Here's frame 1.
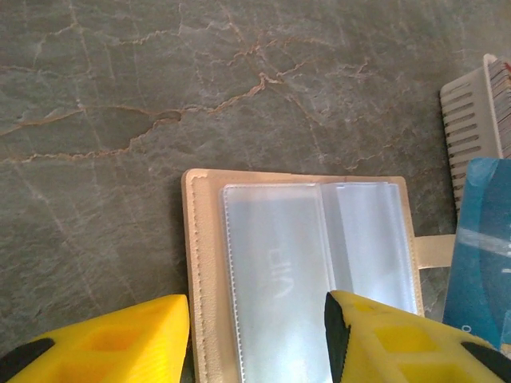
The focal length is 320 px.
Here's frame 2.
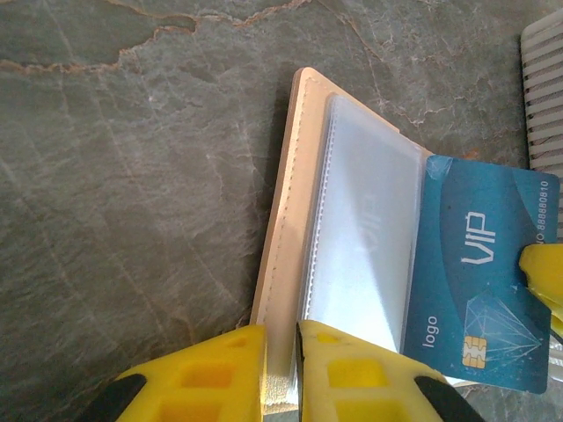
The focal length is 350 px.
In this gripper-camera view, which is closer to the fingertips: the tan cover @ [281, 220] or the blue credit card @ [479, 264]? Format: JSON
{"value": "tan cover"}

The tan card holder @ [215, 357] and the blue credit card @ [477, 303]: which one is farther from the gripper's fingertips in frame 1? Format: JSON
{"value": "blue credit card"}

